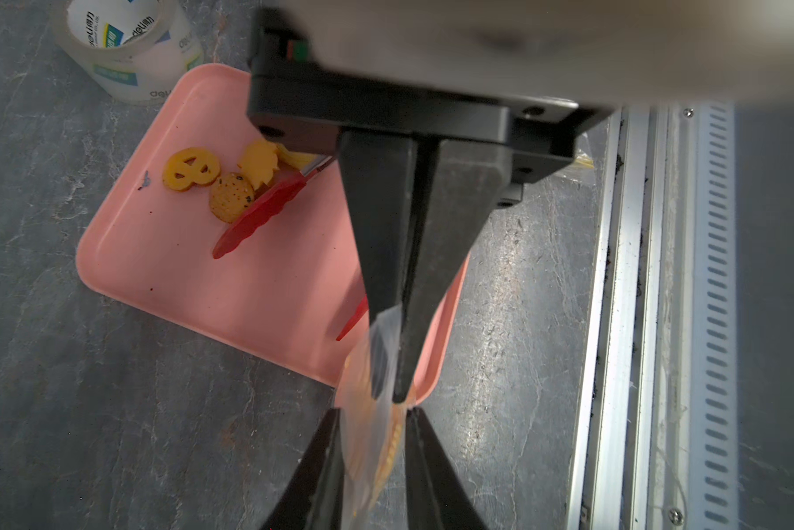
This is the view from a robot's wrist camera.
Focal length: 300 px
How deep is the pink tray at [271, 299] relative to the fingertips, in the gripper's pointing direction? 14.3 cm in the pointing direction.
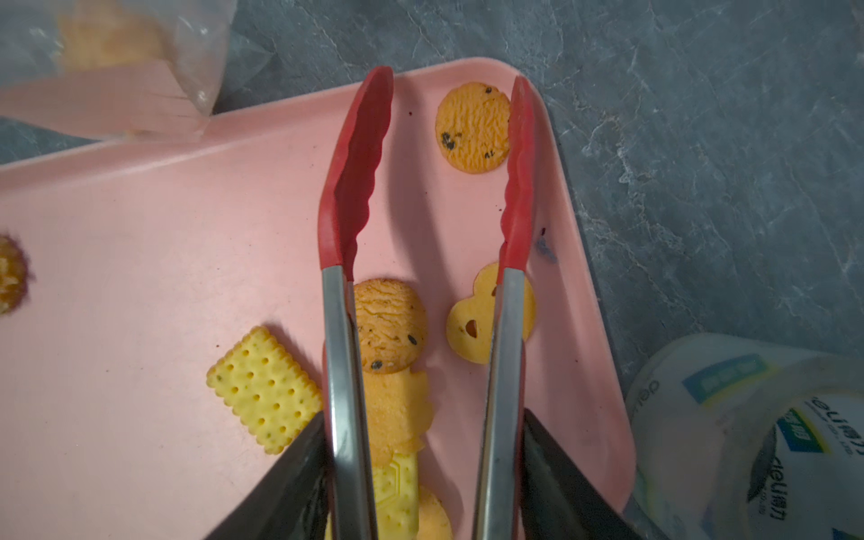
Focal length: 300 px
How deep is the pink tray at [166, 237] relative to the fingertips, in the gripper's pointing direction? 7.1 cm in the pointing direction.
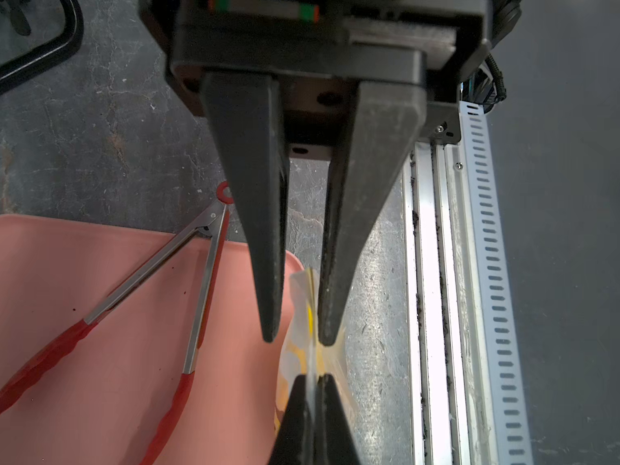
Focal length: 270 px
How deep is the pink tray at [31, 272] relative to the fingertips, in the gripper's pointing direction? 14.6 cm in the pointing direction.
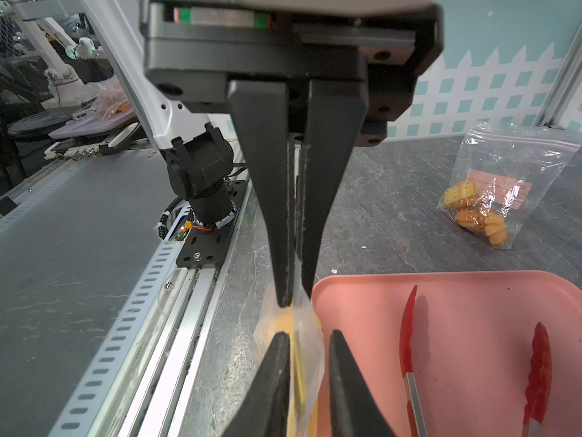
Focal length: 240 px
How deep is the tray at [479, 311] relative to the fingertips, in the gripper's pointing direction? 14.0 cm in the pointing direction.
